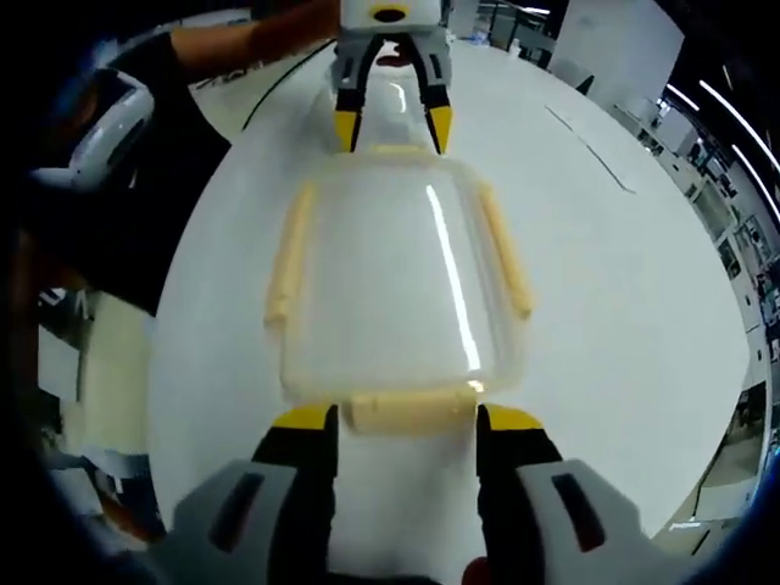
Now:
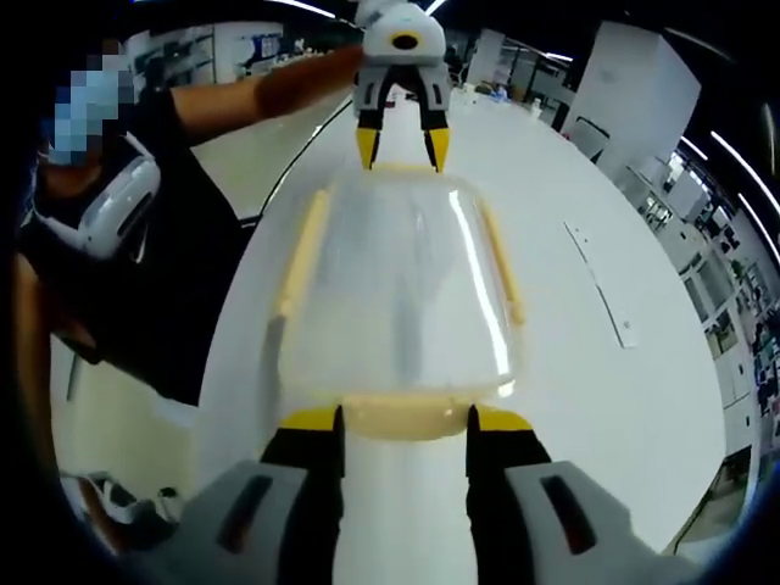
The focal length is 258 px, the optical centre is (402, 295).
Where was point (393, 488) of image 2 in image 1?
[408, 250]
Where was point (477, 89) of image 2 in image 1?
[457, 37]
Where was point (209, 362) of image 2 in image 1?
[204, 192]
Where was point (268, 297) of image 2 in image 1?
[271, 138]
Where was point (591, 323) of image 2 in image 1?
[587, 164]
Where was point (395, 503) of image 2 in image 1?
[414, 271]
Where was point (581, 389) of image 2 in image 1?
[595, 202]
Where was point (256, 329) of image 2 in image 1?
[257, 156]
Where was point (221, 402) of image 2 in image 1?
[210, 215]
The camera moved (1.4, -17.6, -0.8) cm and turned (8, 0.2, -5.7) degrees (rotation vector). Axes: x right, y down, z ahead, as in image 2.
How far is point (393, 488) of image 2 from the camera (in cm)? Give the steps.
Match in image 1: (408, 250)
Lens distortion: too large to triangulate
Depth ≈ 18.1 cm
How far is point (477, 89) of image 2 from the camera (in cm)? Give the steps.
Match in image 1: (457, 37)
Lens distortion: too large to triangulate
Depth ≈ 136.4 cm
